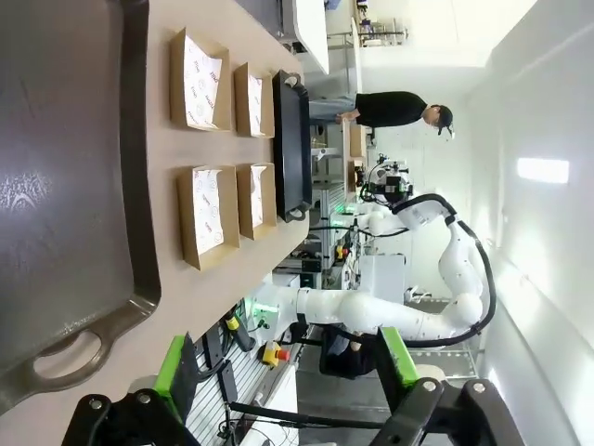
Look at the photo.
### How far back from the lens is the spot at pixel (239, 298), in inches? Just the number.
25.3

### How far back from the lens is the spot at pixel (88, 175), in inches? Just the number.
11.3

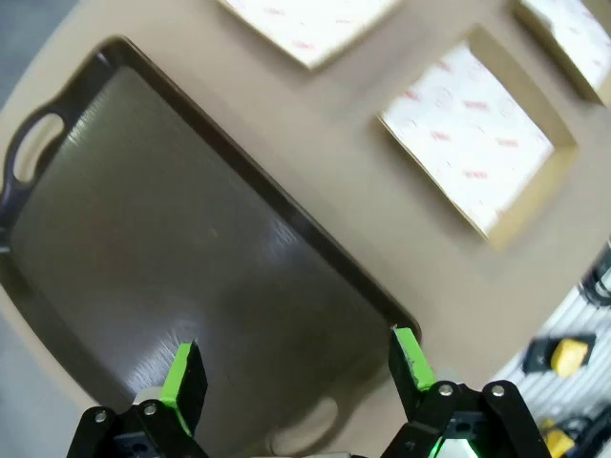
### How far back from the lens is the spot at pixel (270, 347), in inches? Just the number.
11.1

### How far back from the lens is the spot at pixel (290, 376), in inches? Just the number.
11.3

